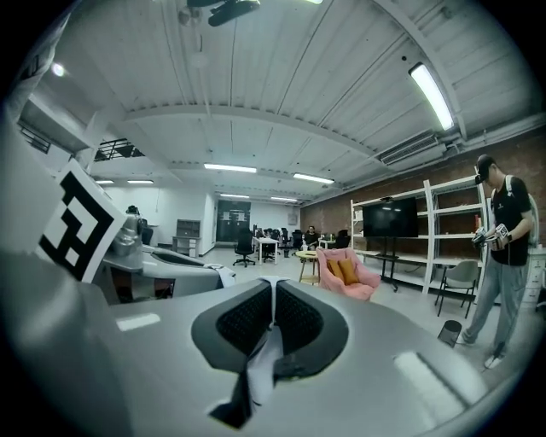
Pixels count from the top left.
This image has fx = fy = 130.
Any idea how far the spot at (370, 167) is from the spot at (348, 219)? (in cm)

185.4 centimetres.

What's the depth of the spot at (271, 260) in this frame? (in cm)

440.6 centimetres.

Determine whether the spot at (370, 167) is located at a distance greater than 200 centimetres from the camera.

Yep.

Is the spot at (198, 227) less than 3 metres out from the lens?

Nope.

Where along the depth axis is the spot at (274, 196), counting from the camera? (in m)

5.454 metres.

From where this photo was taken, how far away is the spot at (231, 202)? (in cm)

557.5 centimetres.

